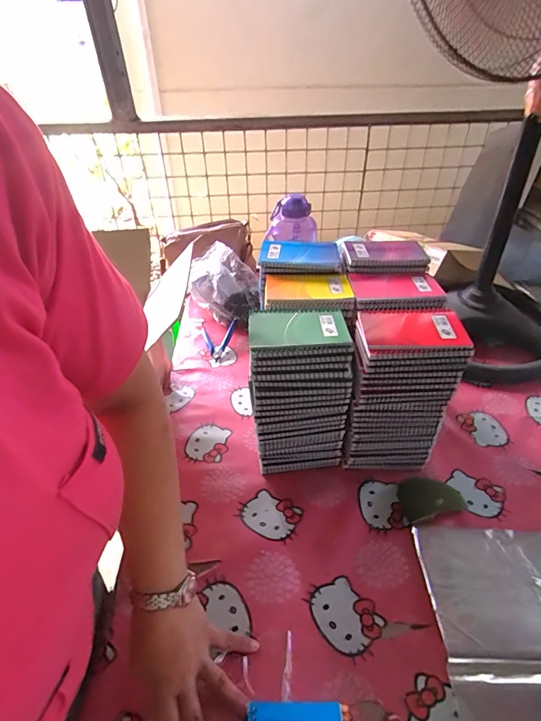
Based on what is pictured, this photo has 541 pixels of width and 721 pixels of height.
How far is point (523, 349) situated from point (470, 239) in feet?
1.386

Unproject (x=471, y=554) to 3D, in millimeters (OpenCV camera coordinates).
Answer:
(274, 264, 524)

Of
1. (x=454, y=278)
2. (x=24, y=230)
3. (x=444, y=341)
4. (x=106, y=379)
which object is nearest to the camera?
(x=24, y=230)

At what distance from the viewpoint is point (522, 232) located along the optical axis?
1.090 meters

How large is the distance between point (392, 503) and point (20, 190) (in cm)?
58.8

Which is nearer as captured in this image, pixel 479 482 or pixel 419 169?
pixel 479 482

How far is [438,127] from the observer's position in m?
0.986

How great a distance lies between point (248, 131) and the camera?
0.973 metres

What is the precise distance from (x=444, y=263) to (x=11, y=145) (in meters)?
0.961

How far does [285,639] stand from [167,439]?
282 mm

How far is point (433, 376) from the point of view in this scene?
1.656 ft

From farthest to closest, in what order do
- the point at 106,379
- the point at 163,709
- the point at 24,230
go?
the point at 163,709, the point at 106,379, the point at 24,230

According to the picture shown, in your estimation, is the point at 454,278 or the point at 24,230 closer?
the point at 24,230

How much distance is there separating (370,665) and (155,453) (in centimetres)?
34.3

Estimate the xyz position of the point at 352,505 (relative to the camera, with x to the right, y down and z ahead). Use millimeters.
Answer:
(126, 222, 589)

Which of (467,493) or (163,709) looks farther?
(467,493)

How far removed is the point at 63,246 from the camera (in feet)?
0.749

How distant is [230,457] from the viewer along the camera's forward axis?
2.141ft

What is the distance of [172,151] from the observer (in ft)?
3.289

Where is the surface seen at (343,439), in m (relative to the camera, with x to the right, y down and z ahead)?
(0.112, 0.121, 0.594)

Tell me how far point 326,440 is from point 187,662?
31.9cm

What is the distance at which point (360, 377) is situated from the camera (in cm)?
51.2

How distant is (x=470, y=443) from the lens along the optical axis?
0.664 metres
